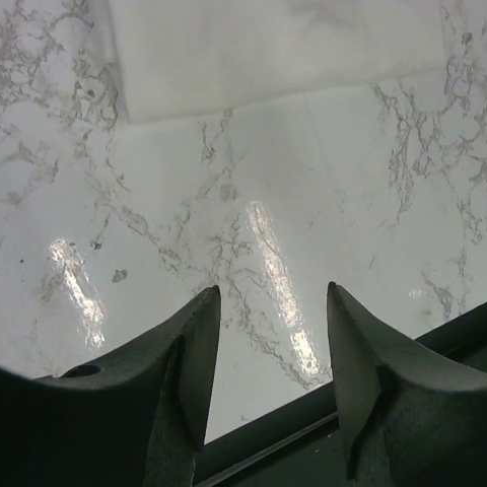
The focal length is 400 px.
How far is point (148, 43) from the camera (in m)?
0.231
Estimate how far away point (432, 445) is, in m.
0.056
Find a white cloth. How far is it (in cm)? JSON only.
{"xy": [188, 56], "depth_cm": 24.0}
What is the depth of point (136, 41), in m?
0.229
